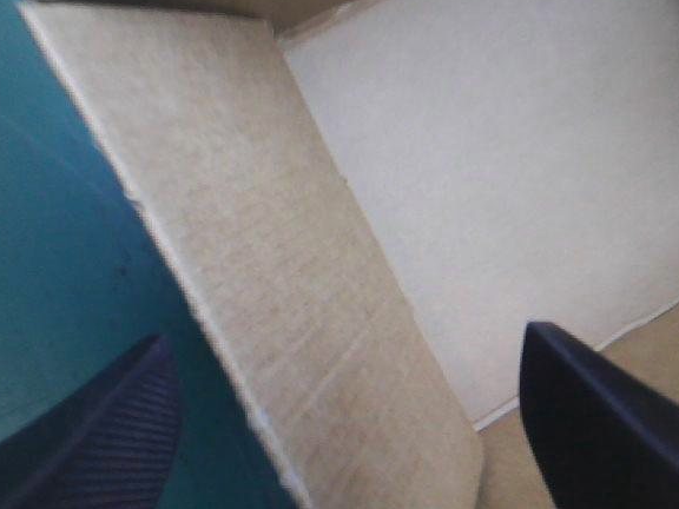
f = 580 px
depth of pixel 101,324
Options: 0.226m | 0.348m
0.226m
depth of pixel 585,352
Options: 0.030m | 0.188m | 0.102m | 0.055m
0.102m
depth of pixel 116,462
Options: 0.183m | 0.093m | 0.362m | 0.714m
0.093m
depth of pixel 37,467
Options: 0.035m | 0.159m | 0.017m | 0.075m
0.075m
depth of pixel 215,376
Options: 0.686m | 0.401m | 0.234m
0.234m
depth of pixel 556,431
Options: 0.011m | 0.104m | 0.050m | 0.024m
0.104m
